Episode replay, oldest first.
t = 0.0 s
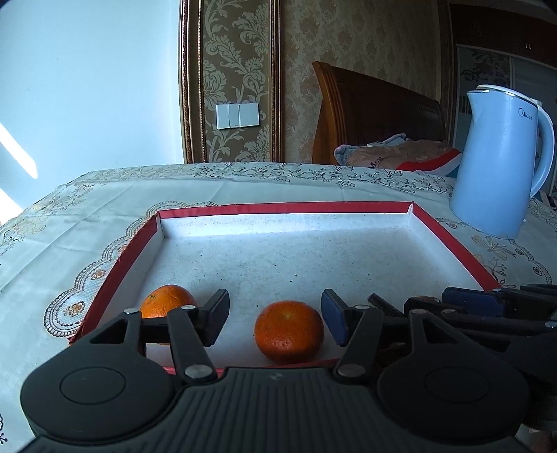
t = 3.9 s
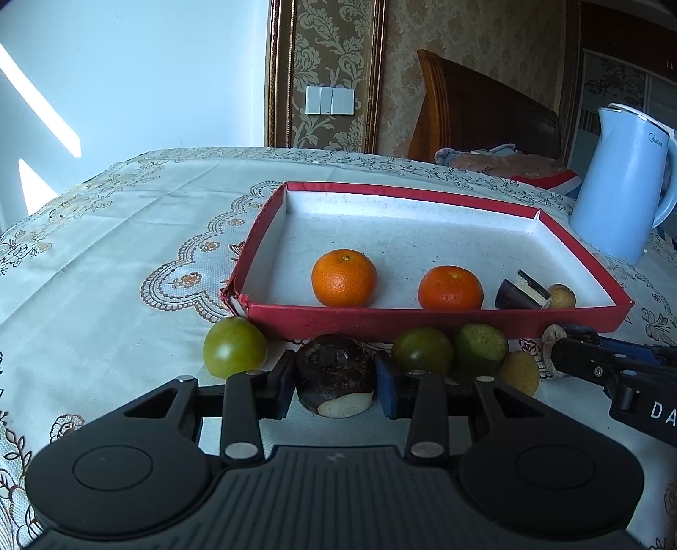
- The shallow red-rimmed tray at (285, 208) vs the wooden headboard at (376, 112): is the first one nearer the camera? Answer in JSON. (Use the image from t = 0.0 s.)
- {"value": true}
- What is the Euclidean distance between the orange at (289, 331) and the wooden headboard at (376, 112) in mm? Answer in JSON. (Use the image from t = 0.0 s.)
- {"value_mm": 1471}
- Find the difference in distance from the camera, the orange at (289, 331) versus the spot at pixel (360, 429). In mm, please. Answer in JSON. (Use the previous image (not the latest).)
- {"value_mm": 107}
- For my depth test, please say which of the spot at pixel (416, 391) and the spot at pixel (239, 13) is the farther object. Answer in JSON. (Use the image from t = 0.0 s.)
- {"value": "spot at pixel (239, 13)"}
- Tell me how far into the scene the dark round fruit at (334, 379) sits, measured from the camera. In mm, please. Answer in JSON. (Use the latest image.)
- {"value_mm": 129}
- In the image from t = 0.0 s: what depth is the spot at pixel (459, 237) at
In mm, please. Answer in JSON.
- {"value_mm": 293}
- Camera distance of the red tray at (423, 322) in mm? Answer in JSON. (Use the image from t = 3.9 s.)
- {"value_mm": 174}
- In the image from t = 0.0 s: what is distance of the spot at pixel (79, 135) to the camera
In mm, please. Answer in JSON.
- {"value_mm": 626}
